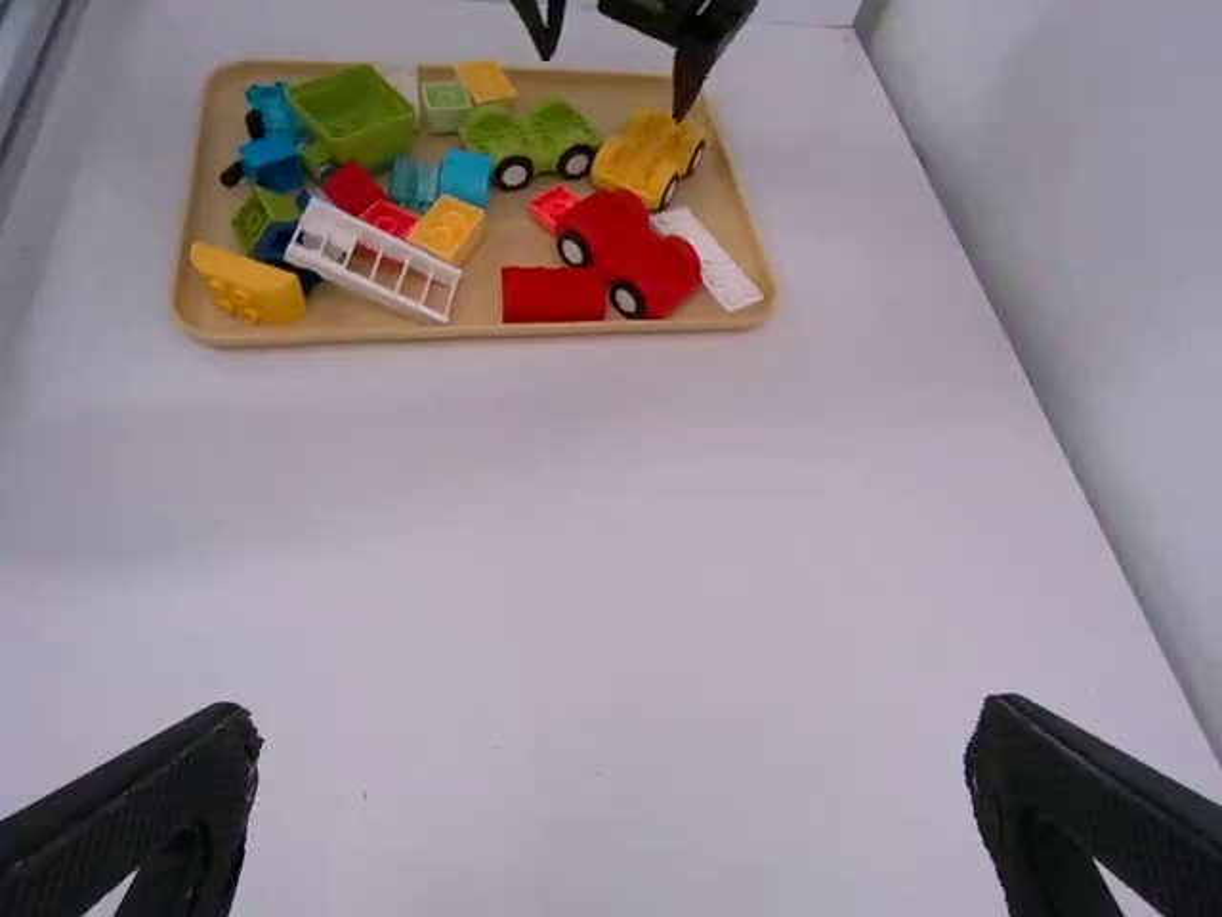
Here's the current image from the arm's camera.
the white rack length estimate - 10 centimetres.
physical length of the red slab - 6 centimetres.
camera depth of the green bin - 51 centimetres.
